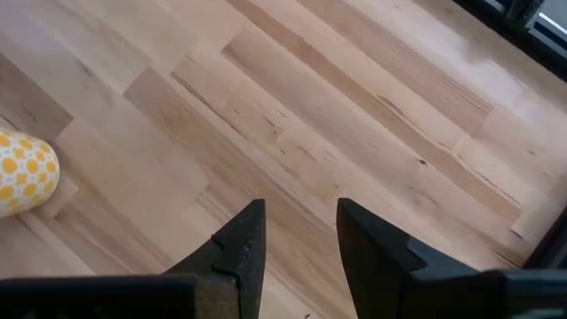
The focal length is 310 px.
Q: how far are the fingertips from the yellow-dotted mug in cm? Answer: 23.1 centimetres
